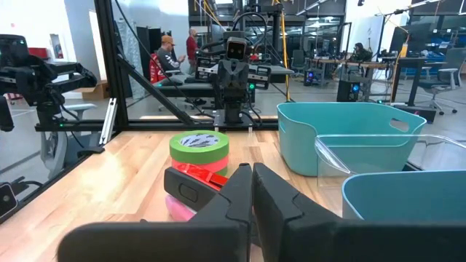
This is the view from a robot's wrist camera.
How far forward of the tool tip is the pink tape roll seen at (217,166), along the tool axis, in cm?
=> ~32.0 cm
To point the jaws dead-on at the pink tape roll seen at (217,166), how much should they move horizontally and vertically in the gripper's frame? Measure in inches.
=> Left by 1.6 in and down by 6.7 in
